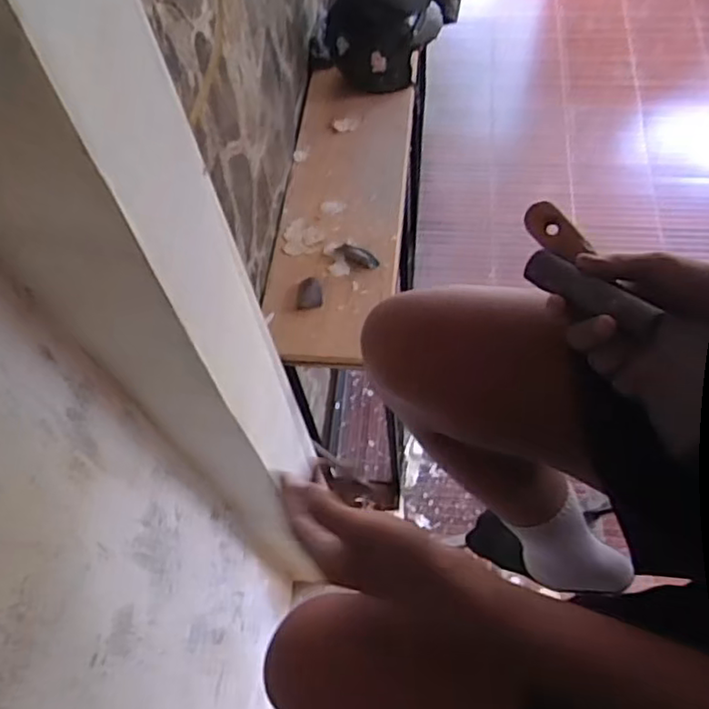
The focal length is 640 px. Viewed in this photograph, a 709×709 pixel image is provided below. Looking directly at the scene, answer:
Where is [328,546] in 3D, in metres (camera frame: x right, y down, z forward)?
(-0.016, 0.121, 0.401)

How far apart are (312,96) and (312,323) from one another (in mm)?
731

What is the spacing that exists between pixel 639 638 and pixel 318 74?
178.1cm

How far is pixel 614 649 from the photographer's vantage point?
1.195 feet

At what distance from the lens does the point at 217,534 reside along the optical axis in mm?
1360

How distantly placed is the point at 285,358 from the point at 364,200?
1.621 feet

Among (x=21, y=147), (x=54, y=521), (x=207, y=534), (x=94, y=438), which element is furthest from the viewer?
(x=207, y=534)

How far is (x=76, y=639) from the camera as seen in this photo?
30.73 inches

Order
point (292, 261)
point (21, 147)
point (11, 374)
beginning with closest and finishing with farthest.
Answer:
point (21, 147), point (11, 374), point (292, 261)

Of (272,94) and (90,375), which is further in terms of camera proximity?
(272,94)

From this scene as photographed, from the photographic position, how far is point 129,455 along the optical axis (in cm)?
89.4

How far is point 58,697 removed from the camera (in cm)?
76.6

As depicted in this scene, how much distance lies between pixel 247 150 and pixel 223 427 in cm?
59.3

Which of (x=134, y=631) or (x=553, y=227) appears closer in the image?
(x=553, y=227)

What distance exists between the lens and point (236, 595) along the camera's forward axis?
5.225ft

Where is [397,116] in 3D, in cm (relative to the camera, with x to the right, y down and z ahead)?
(12.1, -66.8, 178.5)

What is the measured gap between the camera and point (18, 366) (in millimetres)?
644

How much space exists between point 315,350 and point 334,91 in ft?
2.752

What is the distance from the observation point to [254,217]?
55.08 inches

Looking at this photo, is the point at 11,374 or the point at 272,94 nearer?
the point at 11,374

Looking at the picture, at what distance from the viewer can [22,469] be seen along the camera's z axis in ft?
2.178

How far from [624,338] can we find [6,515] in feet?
1.955

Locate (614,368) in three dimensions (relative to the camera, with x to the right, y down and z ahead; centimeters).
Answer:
(18.0, 1.0, 44.0)
